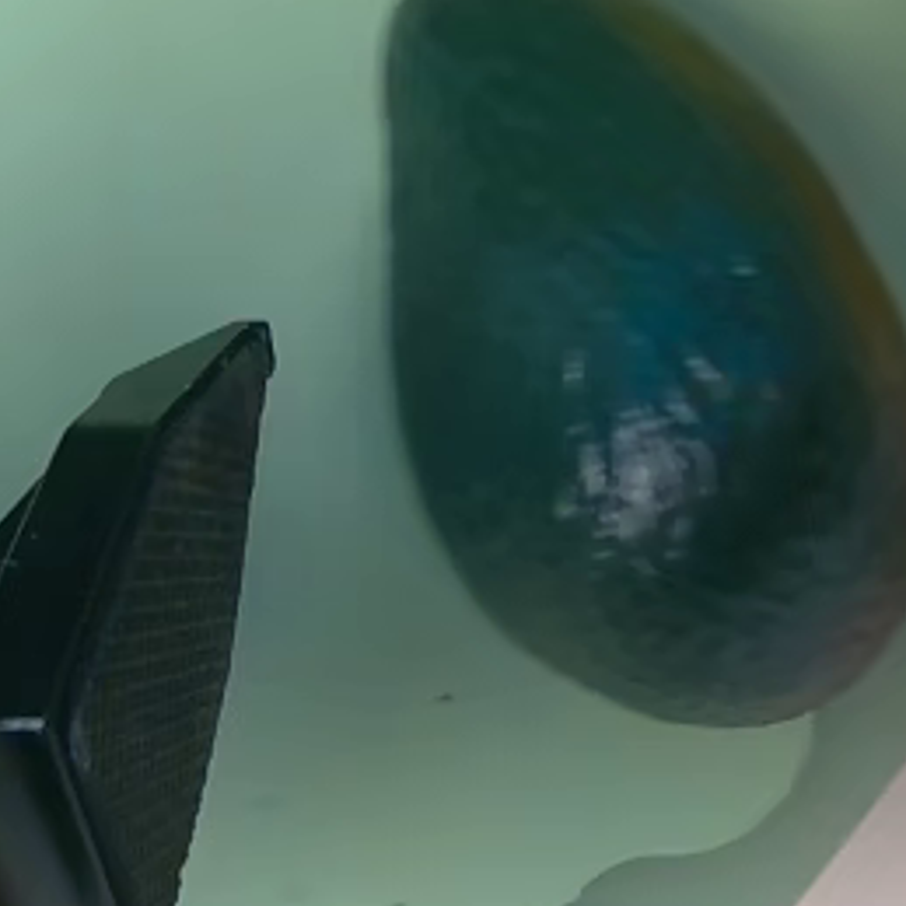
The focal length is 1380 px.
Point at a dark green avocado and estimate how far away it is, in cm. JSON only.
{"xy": [655, 365], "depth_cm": 13.2}
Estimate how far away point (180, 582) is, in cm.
10.0
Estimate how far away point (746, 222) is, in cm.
13.7
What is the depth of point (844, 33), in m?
0.19
